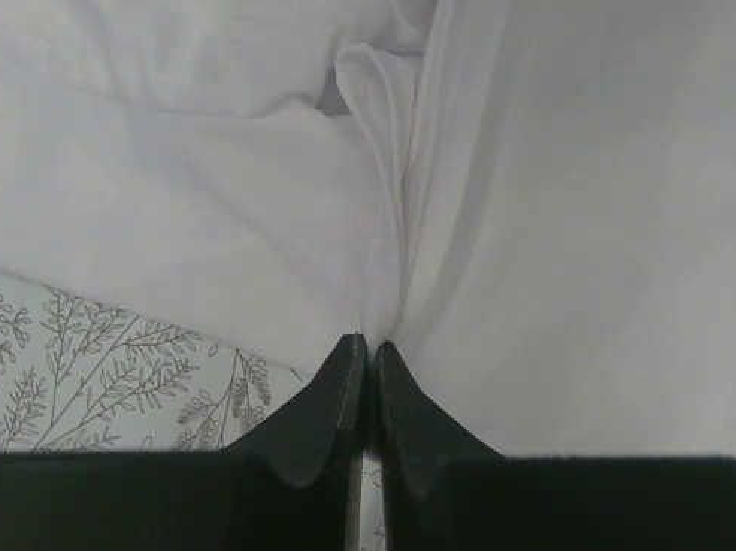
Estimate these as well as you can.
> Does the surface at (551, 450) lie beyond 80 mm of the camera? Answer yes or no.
yes
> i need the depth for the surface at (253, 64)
approximately 209 mm
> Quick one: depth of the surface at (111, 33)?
approximately 223 mm
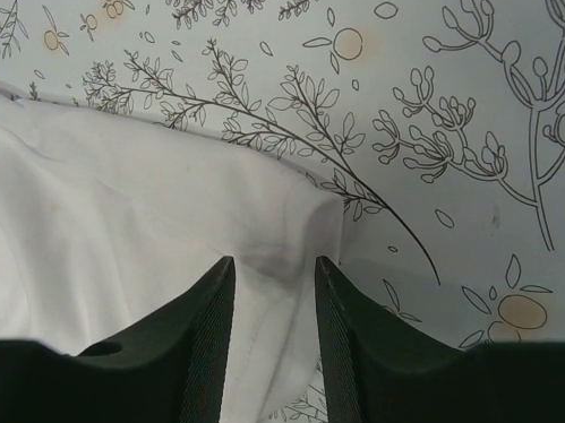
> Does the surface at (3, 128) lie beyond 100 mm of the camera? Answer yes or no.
yes
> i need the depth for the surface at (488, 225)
approximately 128 mm
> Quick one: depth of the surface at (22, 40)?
approximately 197 mm
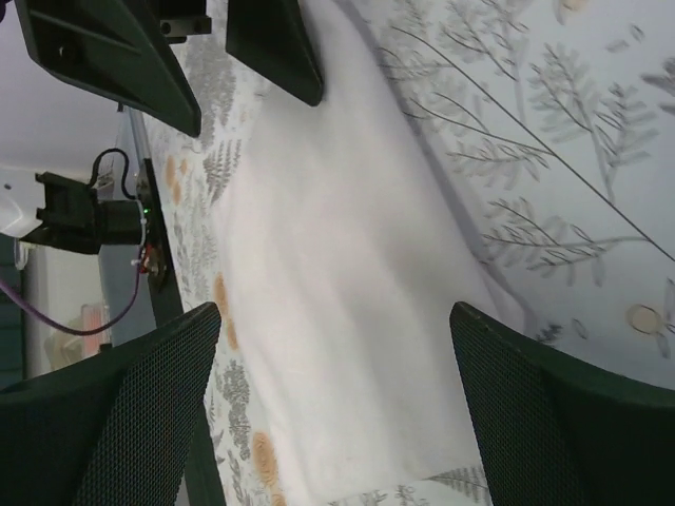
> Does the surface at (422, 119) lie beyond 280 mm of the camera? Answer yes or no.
no
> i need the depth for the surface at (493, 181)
approximately 162 mm
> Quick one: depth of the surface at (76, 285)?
approximately 2235 mm
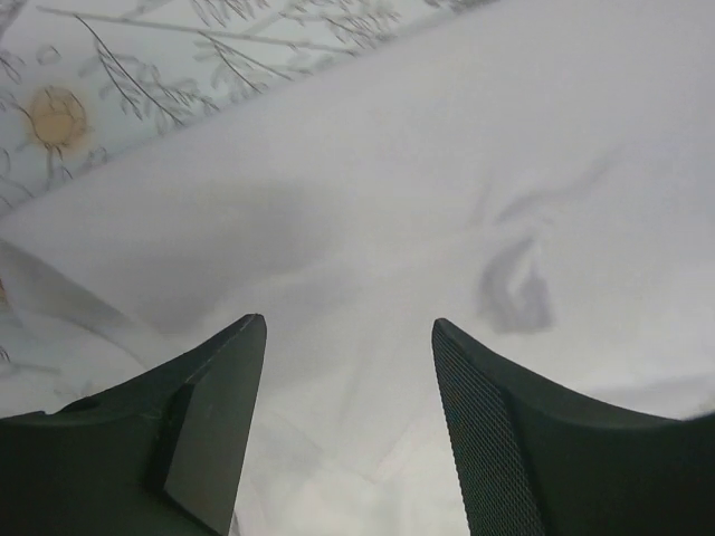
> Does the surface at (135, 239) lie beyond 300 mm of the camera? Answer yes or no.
no
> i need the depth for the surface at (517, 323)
approximately 252 mm
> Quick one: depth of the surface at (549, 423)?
approximately 62 mm
